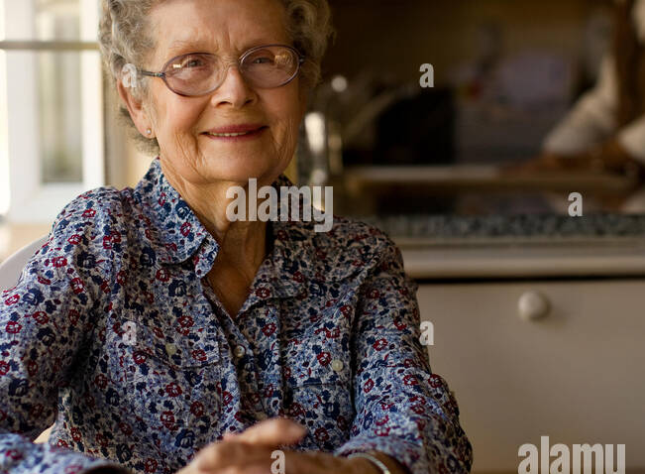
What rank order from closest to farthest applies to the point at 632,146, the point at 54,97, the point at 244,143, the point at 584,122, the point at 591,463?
the point at 244,143, the point at 591,463, the point at 54,97, the point at 632,146, the point at 584,122

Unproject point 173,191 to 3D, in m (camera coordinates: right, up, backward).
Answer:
(-0.17, 0.05, -1.41)

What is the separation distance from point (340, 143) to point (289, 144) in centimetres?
190

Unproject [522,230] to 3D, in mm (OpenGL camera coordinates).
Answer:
(342, 11, -2111)

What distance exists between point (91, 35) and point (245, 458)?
163 cm

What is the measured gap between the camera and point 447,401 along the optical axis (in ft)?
4.22

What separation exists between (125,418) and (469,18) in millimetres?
4601

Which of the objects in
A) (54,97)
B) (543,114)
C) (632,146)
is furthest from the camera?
(543,114)

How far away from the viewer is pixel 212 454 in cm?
98

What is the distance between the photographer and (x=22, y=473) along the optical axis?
3.29 ft

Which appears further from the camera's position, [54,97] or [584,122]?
[584,122]

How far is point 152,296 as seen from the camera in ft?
4.36

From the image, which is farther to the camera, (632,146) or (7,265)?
(632,146)

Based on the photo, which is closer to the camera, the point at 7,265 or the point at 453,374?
the point at 7,265

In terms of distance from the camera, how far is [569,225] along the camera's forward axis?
2098 millimetres

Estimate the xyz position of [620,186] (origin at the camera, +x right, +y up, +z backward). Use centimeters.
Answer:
(73, 12, -304)

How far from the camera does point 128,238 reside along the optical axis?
4.39ft

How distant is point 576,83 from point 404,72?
78cm

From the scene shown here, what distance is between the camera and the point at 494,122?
5.49 metres

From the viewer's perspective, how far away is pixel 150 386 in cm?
130

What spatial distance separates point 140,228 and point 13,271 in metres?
0.21

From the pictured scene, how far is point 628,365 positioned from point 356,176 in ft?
6.11

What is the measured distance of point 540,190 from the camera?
3.25 metres
